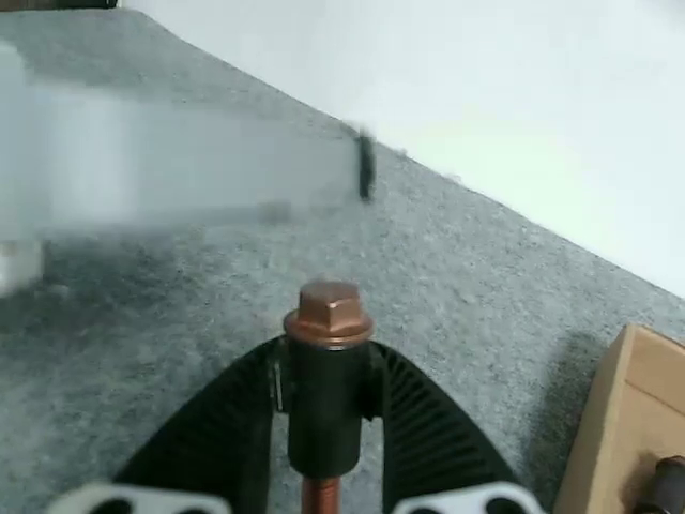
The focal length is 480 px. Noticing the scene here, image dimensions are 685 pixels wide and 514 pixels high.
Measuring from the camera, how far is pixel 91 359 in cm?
23.0

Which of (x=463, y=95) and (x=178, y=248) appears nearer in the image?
(x=178, y=248)

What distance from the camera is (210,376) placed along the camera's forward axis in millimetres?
238

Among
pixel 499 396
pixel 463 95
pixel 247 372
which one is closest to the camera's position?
pixel 247 372

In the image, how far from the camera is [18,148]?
6.6 centimetres

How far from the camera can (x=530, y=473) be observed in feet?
0.788

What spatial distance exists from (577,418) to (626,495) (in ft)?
0.150

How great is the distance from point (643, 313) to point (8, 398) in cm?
41.5

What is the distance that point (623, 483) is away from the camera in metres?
0.247

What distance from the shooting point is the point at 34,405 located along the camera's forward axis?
0.676 feet

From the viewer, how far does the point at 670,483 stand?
236mm

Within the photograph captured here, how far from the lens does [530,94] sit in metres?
0.419

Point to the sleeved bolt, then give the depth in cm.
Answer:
(323, 411), 11.4 cm

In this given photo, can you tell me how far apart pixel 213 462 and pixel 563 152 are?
41.8cm

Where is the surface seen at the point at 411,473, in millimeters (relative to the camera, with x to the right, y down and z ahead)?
(10, 37, 83)

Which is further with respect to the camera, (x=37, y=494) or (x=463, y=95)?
(x=463, y=95)

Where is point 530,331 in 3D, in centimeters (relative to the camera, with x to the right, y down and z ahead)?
(11.9, 5.0, 32.8)

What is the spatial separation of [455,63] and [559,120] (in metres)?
0.107
